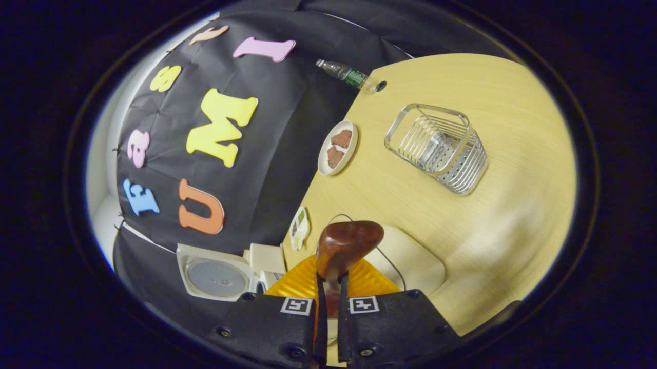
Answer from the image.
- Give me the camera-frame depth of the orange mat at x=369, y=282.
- By my estimate, the orange mat at x=369, y=282 is 8.8 cm from the camera.
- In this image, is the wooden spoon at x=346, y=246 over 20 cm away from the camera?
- No.
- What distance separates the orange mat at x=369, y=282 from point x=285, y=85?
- Measured point to point, the orange mat at x=369, y=282 and point x=285, y=85 are 77.9 cm apart.
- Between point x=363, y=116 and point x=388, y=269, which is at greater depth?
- Between point x=363, y=116 and point x=388, y=269, the greater distance from the camera belongs to point x=363, y=116.
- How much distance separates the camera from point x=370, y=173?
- The range from the camera to point x=370, y=173 is 36.0 cm.
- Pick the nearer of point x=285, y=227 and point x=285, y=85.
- Of point x=285, y=227 and point x=285, y=85, nearest the camera position is point x=285, y=85.
